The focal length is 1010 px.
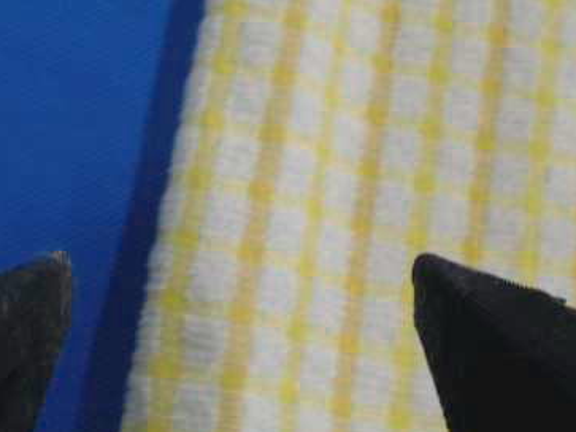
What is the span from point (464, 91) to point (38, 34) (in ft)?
0.324

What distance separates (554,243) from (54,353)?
0.127m

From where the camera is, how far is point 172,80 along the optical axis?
22.9 centimetres

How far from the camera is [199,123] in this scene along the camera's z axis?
21.7cm

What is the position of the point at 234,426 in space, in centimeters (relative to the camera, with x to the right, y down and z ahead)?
(-1.1, 4.2, 20.3)

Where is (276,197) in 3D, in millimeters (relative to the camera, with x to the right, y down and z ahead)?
(-2, -4, 217)

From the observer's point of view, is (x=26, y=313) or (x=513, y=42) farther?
(x=513, y=42)

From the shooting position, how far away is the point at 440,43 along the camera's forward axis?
24.2 cm

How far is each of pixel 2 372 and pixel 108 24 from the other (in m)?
0.118

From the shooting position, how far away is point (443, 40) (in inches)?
9.53

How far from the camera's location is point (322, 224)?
22.0 centimetres

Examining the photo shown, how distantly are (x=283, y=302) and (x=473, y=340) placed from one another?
0.081 m

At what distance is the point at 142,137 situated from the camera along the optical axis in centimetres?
22.4

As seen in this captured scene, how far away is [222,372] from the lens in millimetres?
205

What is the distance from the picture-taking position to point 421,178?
23.2 cm

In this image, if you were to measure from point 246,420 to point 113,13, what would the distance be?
97 mm

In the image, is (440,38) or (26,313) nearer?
(26,313)

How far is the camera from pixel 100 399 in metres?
0.208

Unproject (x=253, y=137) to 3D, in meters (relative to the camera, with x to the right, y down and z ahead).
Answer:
(-0.008, -0.017, 0.218)

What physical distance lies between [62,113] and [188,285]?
0.161 feet

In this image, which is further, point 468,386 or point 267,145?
point 267,145
